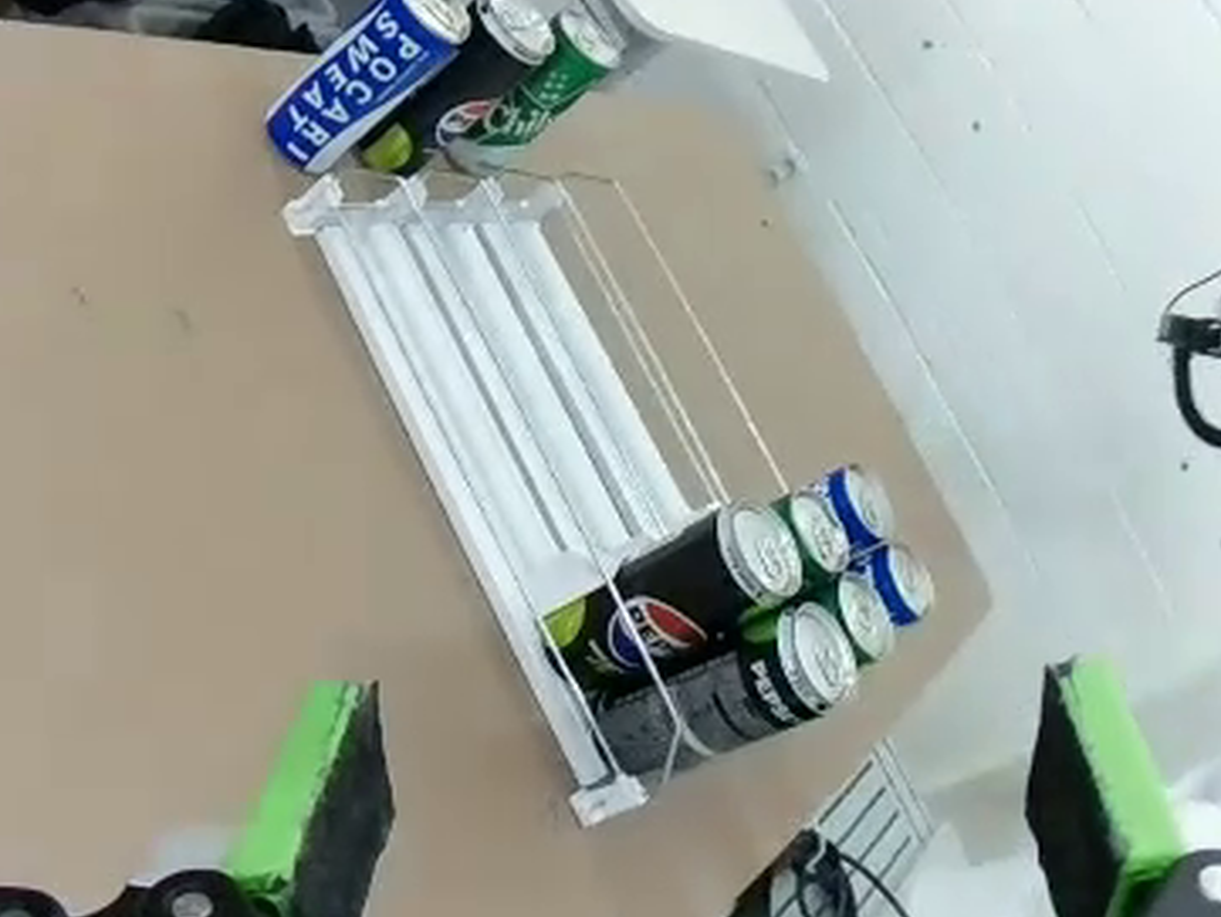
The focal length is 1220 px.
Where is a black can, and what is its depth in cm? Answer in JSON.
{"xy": [728, 563], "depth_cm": 56.3}
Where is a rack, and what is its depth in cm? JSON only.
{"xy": [566, 455], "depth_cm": 74.9}
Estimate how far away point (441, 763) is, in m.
0.559
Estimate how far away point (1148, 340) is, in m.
1.830
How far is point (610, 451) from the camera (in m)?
0.789
